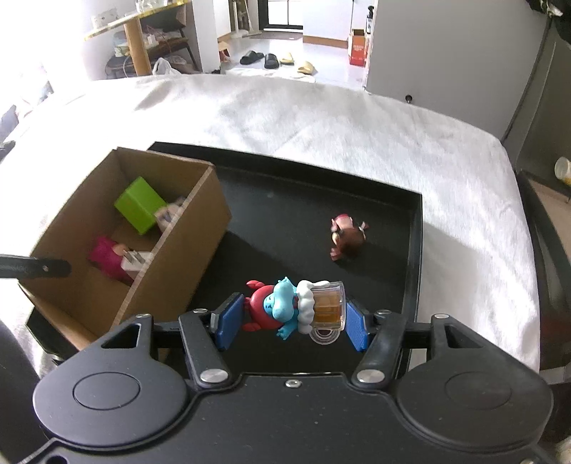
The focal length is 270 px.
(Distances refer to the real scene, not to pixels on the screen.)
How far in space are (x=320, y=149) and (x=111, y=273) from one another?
14.42 inches

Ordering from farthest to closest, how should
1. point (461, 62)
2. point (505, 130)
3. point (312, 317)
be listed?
point (505, 130)
point (461, 62)
point (312, 317)

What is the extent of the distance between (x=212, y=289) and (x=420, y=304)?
0.761 ft

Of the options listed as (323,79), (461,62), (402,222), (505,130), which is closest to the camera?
(402,222)

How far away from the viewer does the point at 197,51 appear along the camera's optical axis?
1.47 metres

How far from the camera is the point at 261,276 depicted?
28.8cm

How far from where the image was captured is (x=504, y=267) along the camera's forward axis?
0.28 metres

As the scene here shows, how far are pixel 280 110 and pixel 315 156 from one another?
0.565ft

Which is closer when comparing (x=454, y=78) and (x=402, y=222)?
(x=402, y=222)

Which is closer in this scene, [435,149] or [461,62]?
[435,149]

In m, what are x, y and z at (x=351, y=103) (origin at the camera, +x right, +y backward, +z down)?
(0.130, -0.528, -0.291)

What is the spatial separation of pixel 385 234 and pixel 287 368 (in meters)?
0.20

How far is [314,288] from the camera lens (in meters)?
0.13

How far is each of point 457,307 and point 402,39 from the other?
146.9cm

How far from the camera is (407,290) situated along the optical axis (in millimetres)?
272

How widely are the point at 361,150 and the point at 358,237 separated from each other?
0.21 meters

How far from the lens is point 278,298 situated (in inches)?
4.96

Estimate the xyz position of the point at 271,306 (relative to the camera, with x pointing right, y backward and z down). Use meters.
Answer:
(-0.011, -0.127, 0.035)

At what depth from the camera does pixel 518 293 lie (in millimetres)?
254

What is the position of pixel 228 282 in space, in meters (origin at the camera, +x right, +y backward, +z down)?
(-0.071, -0.283, 0.052)

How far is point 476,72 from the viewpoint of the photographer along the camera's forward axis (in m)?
1.02

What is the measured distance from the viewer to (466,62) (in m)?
1.00

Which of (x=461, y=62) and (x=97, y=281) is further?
(x=461, y=62)
